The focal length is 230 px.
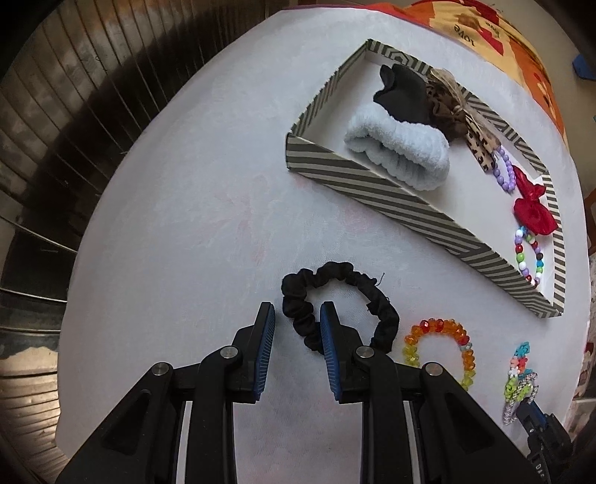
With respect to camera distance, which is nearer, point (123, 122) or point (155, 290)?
point (155, 290)

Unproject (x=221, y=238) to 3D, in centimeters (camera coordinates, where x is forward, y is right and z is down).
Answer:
(14.0, -4.9, -0.7)

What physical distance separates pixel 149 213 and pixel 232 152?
7.7 cm

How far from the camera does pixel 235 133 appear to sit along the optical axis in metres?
0.162

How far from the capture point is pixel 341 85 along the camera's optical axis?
0.173 m

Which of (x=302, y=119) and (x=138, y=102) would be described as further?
(x=138, y=102)

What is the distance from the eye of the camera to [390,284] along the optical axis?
0.464ft

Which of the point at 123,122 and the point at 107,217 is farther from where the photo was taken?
the point at 123,122

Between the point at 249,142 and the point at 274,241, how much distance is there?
0.275 feet

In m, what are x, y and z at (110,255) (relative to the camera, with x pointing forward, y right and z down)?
(0.129, -0.141, 0.004)

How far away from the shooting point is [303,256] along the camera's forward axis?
0.142 meters

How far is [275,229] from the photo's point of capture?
14.5 cm

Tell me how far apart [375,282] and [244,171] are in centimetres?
11.7

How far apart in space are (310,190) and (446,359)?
0.529 feet

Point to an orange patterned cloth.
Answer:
(522, 41)

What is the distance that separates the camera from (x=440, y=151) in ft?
0.415

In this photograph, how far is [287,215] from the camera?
148mm

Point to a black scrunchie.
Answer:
(337, 298)

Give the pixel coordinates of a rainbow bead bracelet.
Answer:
(440,348)

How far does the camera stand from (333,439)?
11.1 cm
